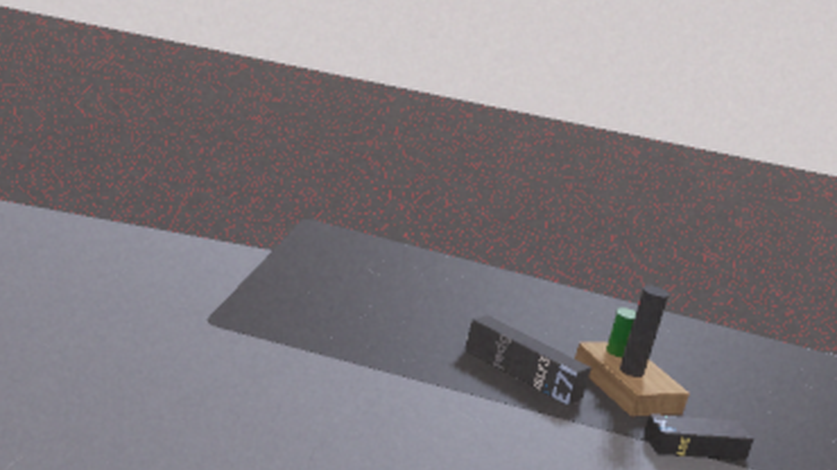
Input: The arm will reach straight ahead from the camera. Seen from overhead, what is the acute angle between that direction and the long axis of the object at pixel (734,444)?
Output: About 73°.
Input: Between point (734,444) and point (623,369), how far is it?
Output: About 10.1 cm.
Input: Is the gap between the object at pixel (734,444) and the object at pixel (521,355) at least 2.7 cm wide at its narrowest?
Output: Yep.
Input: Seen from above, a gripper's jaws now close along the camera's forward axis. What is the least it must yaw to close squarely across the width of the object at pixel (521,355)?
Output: About 40°.
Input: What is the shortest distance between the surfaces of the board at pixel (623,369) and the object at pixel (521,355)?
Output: About 2.5 cm.
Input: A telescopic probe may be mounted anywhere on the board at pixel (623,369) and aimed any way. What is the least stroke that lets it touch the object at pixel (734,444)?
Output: About 2.8 cm.
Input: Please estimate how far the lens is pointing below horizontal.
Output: About 19°.
